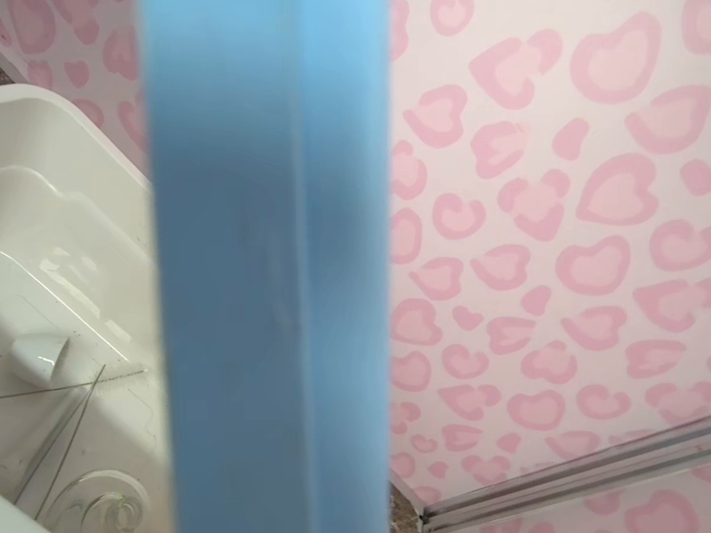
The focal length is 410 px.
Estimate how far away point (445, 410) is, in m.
0.601
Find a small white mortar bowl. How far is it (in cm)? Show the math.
Location: (37, 357)
Endpoints: (13, 346), (56, 363)
Size in the image = sqrt((56 - 13)**2 + (363 - 346)**2) = 46 px
Real size ~ 3.8 cm
Distance = focal length * real size / size in the image = 410 * 3.8 / 46 = 33.9 cm
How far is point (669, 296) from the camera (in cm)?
44.6
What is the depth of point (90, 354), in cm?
41.2
